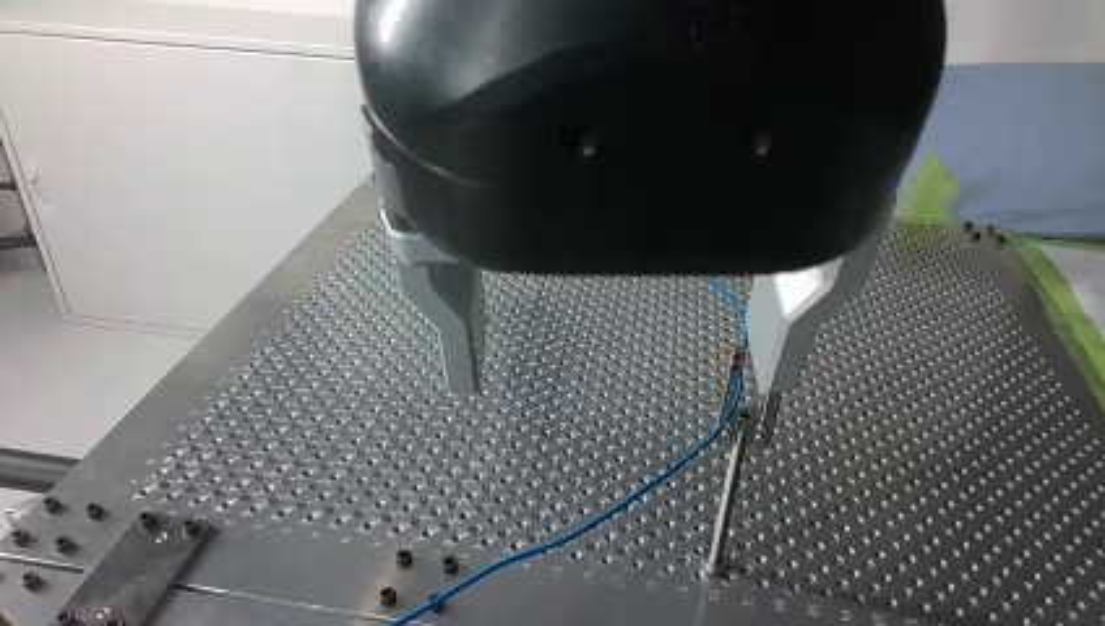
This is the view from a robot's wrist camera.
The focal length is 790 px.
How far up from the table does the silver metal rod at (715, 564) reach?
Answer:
104mm
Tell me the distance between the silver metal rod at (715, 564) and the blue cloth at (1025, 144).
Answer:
975mm
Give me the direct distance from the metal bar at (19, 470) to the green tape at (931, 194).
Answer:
1019mm
